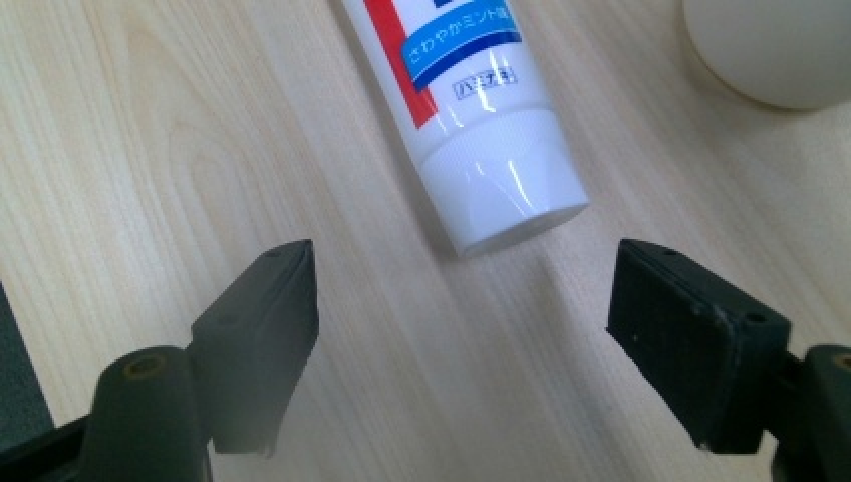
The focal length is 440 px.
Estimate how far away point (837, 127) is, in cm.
13.8
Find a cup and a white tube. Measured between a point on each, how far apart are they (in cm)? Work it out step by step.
Cup: at (771, 45), depth ~ 11.6 cm
White tube: at (448, 53), depth ~ 10.4 cm
Difference in the image plane ~ 8.8 cm
Depth difference = 11.6 - 10.4 = 1.2 cm
Straight-line distance = sqrt(difference in the image plane**2 + depth difference**2) = sqrt(8.8**2 + 1.2**2) = 8.9 cm
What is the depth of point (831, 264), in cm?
13.4
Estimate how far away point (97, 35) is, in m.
0.15
